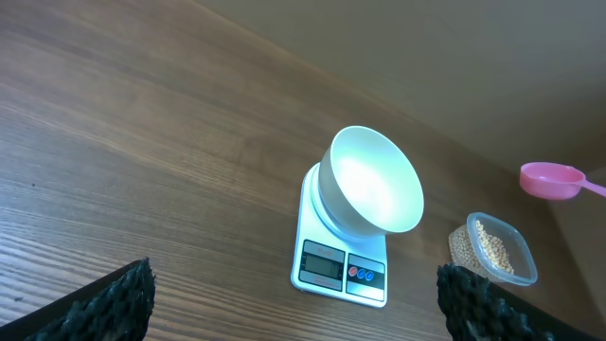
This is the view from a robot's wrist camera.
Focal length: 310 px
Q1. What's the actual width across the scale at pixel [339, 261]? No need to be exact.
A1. 6 inches.

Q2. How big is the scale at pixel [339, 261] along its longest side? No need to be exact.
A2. 10 inches.

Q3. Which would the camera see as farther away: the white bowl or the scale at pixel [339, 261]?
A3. The white bowl.

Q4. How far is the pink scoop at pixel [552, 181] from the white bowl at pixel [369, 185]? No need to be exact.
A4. 10 inches.

